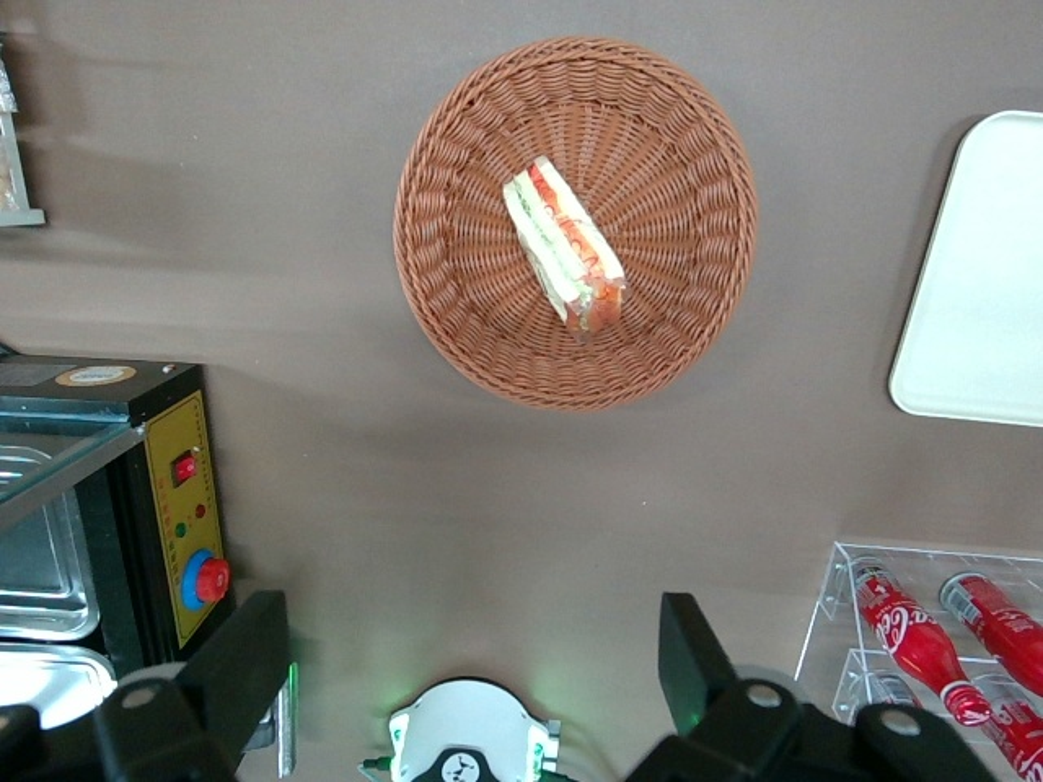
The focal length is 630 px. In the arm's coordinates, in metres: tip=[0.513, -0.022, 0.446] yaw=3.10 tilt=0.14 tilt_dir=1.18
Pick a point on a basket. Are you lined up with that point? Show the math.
Basket: pixel (475, 325)
Going straight down, the gripper lands at: (532, 316)
Gap right in the picture: about -0.052 m
Gap up in the picture: about -0.006 m
Picture right, in the arm's axes = (cos(yaw), sin(yaw)) = (cos(3.10), sin(3.10)) = (-0.999, 0.042)
Picture up, in the arm's axes = (-sin(yaw), cos(yaw)) = (-0.042, -0.999)
Move = gap right * picture right + gap up * picture up = -0.052 * (-0.999, 0.042) + (-0.006) * (-0.042, -0.999) = (0.052, 0.004) m
New position = tip + move = (0.513, -0.022) + (0.052, 0.004) = (0.565, -0.018) m
Length of the move = sqrt(0.052^2 + 0.004^2) = 0.052 m
Lined up (within 0.02 m)? 0.052 >= 0.02, so no
